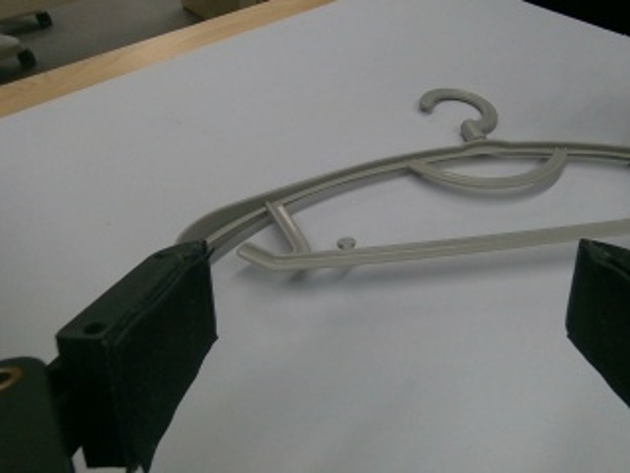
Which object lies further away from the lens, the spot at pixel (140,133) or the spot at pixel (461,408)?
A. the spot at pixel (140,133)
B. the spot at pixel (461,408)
A
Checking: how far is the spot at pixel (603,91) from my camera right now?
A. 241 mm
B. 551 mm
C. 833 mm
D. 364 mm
D
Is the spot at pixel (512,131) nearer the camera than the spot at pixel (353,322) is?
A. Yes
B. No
B
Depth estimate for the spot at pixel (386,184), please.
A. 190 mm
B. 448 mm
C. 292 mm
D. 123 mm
C
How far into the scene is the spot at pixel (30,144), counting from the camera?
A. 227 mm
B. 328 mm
B
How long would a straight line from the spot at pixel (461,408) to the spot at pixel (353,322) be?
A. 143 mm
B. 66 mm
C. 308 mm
B
